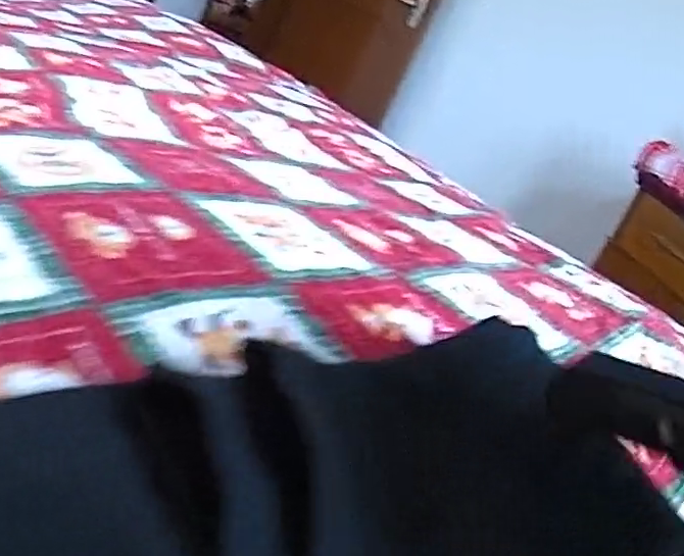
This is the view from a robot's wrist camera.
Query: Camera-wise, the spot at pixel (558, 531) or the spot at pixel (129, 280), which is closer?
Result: spot at pixel (558, 531)
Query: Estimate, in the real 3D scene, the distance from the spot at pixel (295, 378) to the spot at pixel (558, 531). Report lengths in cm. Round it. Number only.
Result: 11
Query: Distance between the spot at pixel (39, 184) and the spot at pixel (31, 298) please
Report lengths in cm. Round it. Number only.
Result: 11
